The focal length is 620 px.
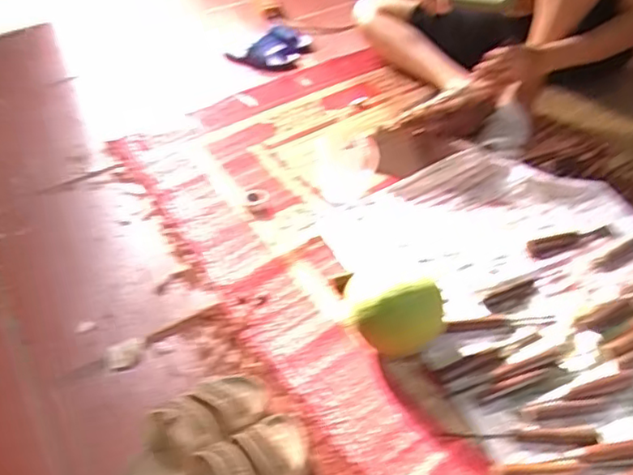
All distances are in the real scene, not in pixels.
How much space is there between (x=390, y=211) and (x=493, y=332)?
0.313 meters

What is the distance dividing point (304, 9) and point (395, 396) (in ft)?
4.849

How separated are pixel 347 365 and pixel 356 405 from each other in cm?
6.4

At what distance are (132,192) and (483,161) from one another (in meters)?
0.686

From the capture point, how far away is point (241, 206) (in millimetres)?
1167

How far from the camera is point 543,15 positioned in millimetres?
1210

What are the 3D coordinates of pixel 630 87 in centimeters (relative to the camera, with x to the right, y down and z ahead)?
(67.6, -32.2, 134.7)

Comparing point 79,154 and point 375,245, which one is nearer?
point 375,245

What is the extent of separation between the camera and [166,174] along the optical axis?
129.0 cm

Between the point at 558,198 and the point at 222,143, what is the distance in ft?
2.290

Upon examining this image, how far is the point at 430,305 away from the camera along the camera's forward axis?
821mm

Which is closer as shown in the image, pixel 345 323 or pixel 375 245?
pixel 345 323

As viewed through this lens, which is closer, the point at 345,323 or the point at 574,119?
the point at 345,323

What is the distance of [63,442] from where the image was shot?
0.824 m

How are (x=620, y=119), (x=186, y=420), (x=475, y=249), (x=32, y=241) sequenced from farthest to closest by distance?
1. (x=620, y=119)
2. (x=32, y=241)
3. (x=475, y=249)
4. (x=186, y=420)

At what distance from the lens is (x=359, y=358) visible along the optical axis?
875 mm

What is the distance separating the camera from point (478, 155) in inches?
45.16

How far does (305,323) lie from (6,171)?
874 mm

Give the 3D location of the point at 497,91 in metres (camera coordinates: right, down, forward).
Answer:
(0.362, -0.293, 1.247)

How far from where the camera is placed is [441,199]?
44.66 inches

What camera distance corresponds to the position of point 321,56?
5.486 feet

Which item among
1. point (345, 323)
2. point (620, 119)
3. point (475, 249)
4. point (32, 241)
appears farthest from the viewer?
point (620, 119)

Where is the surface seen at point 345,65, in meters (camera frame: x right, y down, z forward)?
(0.074, -0.438, 1.578)
